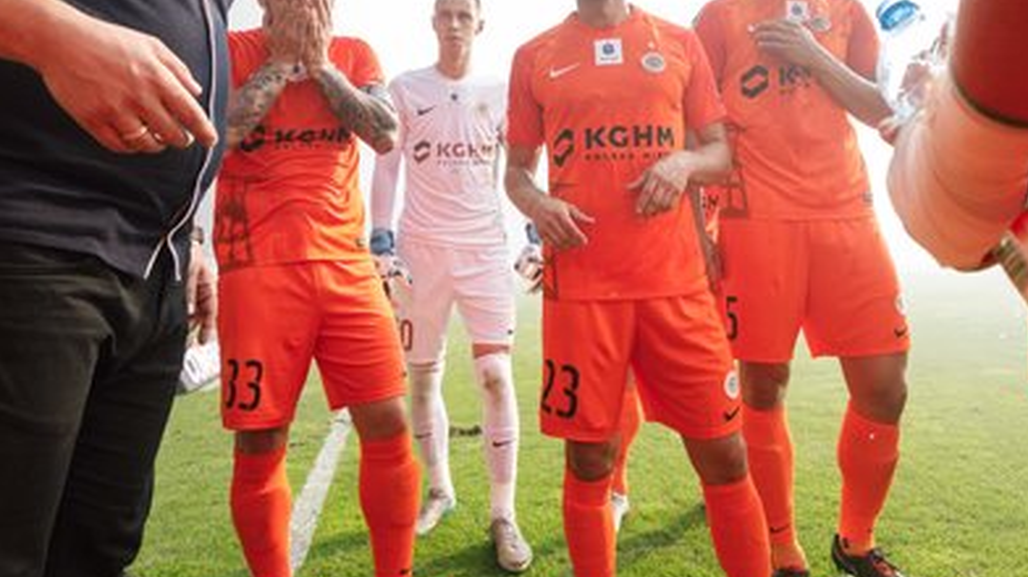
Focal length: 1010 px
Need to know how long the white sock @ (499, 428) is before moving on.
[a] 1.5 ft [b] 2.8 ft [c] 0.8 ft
[a] 1.5 ft
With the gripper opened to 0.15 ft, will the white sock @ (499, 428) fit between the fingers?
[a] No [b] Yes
[a] No
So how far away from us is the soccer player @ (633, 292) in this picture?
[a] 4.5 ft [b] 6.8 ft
[b] 6.8 ft
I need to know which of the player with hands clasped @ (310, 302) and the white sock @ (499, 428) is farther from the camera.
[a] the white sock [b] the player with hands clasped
[a] the white sock
